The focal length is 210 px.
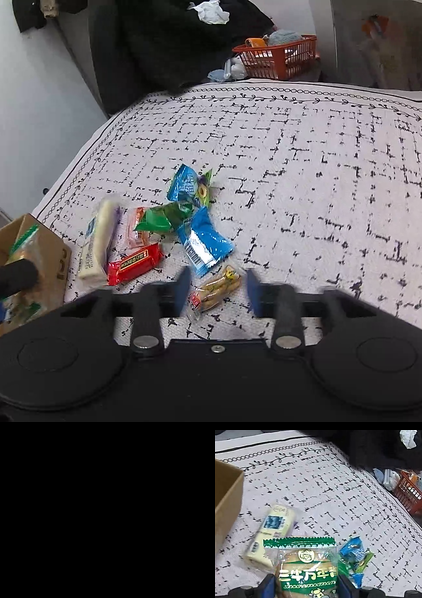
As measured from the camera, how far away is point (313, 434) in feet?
1.939

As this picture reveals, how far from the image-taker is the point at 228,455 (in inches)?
15.76

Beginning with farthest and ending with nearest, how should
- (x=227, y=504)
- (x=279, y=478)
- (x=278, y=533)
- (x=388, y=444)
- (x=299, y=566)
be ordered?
(x=388, y=444) → (x=279, y=478) → (x=278, y=533) → (x=227, y=504) → (x=299, y=566)

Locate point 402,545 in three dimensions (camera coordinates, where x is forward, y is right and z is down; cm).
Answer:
(45.8, 20.0, 7.1)

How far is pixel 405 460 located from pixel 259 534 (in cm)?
61.2

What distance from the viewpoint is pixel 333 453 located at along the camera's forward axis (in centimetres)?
58.2

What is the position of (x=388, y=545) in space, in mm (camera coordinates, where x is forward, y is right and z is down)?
(435, 154, 68)

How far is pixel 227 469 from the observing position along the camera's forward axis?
25.1 centimetres

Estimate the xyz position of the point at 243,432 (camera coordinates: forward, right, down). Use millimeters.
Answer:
(1353, -530, -593)

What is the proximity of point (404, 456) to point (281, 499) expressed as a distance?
1.665 feet

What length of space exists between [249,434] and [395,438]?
1.110 meters

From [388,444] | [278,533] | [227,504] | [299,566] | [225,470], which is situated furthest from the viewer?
[388,444]

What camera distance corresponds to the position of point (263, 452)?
0.457 metres

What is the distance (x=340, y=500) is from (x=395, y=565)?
184 millimetres

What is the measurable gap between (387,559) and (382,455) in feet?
1.207

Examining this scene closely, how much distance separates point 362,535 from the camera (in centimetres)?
41.7

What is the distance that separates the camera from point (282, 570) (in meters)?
0.137

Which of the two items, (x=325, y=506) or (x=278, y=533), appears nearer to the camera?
(x=278, y=533)

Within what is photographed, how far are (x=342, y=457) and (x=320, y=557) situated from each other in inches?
19.17

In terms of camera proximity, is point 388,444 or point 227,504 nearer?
point 227,504

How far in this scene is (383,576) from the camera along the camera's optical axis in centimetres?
36.6

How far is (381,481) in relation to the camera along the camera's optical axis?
2.021ft

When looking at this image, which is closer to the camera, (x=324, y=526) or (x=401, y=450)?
(x=324, y=526)
